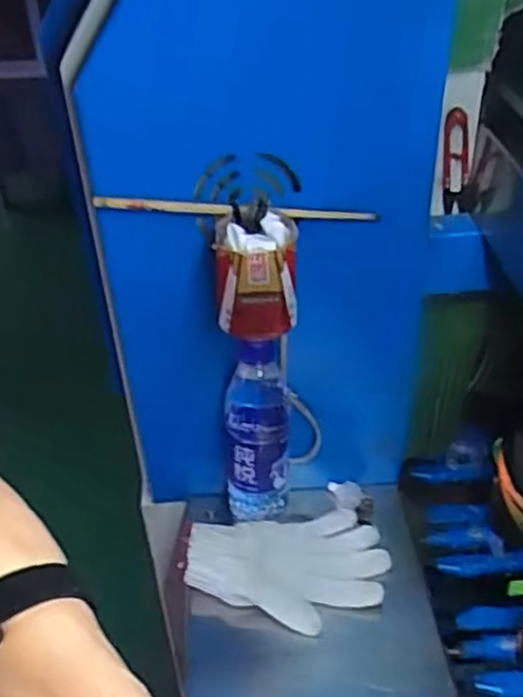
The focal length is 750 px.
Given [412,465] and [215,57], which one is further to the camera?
[215,57]

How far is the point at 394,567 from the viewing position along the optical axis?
0.737 meters

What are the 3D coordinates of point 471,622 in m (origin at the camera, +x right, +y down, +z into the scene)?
(0.205, 0.271, 0.713)

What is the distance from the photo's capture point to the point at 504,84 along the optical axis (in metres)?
0.741

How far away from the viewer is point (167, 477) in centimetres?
83.0

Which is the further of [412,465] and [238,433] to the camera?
[412,465]

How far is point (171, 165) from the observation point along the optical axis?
120.6cm

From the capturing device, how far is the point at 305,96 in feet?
3.170

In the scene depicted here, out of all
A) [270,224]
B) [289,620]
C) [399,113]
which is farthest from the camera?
[399,113]

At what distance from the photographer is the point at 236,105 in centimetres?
106.5

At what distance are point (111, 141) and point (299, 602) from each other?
813 millimetres

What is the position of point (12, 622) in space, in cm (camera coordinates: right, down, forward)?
(-11.2, 12.4, 32.5)

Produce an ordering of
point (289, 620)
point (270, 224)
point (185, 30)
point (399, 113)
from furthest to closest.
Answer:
point (185, 30) > point (399, 113) > point (289, 620) > point (270, 224)

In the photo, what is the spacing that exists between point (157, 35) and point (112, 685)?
0.915 metres

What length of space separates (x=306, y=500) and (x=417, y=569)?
144 mm

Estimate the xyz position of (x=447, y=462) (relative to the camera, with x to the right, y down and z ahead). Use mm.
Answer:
(225, 142, 906)

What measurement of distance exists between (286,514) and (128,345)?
25.5 cm

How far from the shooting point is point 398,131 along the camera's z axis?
89.3cm

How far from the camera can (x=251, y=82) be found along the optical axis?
40.36 inches

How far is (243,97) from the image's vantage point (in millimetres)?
1048

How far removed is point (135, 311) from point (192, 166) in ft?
1.671

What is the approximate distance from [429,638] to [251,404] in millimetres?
276

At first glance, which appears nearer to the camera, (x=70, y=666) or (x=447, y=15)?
(x=70, y=666)
